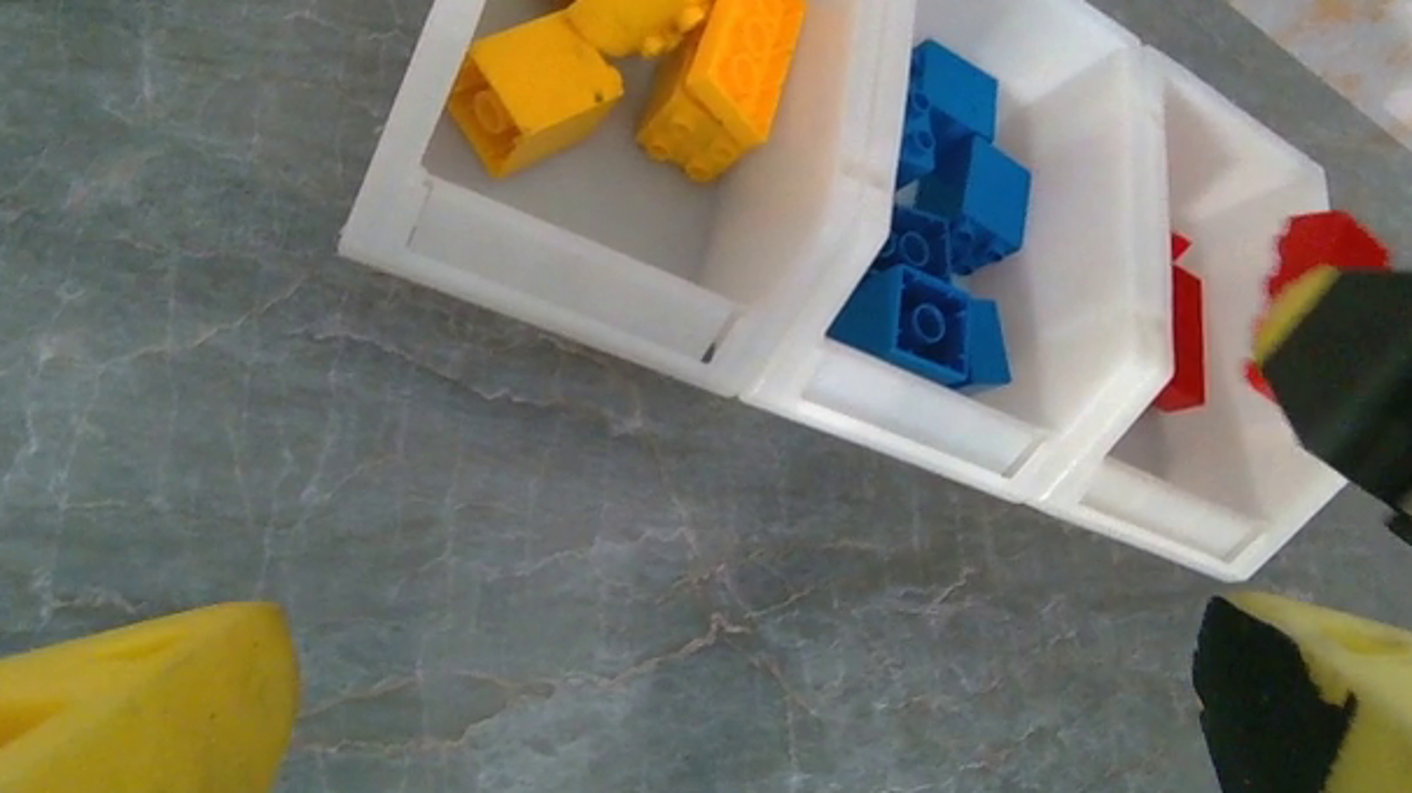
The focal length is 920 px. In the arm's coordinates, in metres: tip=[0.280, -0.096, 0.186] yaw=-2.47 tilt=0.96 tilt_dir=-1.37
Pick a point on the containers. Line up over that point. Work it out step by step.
Containers: at (577, 285)
Where the gripper would land: (377, 652)
Offset right in the picture ~ 0.032 m
Offset up in the picture ~ 0.093 m
Picture right, in the arm's axes = (cos(yaw), sin(yaw)) = (cos(-2.47), sin(-2.47)) = (-0.783, -0.622)
Picture up, in the arm's axes = (-sin(yaw), cos(yaw)) = (0.622, -0.783)
Move = offset right * picture right + offset up * picture up = 0.032 * (-0.783, -0.622) + 0.093 * (0.622, -0.783) = (0.033, -0.093) m
Target = tip + move = (0.280, -0.096) + (0.033, -0.093) = (0.313, -0.189) m
Length of the move = sqrt(0.033**2 + (-0.093)**2) = 0.099 m
Already lined up (within 0.02 m)? 0.099 >= 0.02, so no
